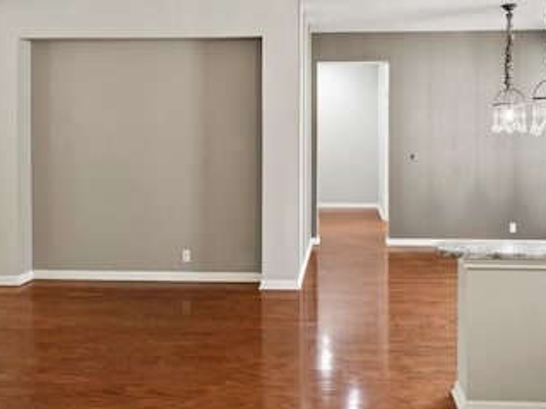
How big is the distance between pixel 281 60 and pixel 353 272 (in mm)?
2253

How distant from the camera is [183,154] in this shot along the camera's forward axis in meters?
5.51

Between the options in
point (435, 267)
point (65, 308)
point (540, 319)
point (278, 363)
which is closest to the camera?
point (540, 319)

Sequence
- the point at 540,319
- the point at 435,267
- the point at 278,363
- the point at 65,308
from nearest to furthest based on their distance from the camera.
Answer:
1. the point at 540,319
2. the point at 278,363
3. the point at 65,308
4. the point at 435,267

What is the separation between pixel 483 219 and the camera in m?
6.96

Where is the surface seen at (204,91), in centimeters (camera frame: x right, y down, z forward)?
(-62, -105, 542)

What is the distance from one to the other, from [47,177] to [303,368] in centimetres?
333

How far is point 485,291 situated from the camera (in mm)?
2865

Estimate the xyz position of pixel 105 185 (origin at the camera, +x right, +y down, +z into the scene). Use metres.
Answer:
(-1.54, -0.19, 5.64)

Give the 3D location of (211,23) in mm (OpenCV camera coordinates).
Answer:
(-531, -1589, 5081)

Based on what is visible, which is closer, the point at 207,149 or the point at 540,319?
the point at 540,319

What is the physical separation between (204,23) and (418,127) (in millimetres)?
3112

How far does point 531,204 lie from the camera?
6846 millimetres

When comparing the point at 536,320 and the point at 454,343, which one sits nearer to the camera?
the point at 536,320

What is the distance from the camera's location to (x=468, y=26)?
21.0ft

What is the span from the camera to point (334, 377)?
3462 millimetres

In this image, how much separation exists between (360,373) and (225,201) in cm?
245

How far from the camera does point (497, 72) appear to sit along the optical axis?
22.1ft

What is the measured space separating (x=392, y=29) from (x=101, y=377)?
4962 millimetres

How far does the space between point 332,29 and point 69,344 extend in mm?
4453

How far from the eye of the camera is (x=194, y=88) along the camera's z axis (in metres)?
5.43

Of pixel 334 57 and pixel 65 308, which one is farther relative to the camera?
pixel 334 57

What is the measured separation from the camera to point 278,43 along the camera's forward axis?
501 cm
